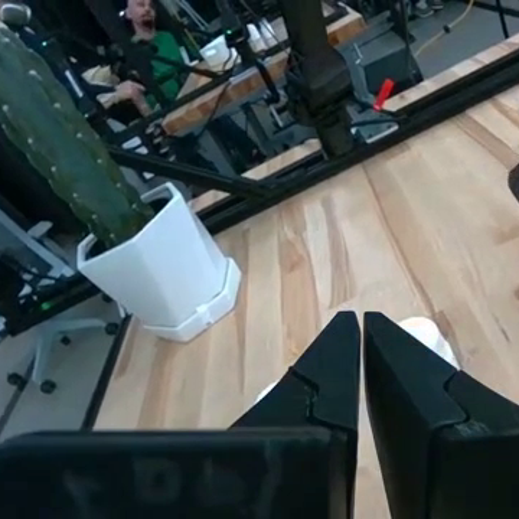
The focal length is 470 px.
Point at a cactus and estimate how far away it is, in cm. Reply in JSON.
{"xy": [25, 95], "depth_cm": 40.9}
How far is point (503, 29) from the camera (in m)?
3.241
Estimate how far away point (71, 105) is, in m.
0.444
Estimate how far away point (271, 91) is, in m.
1.620
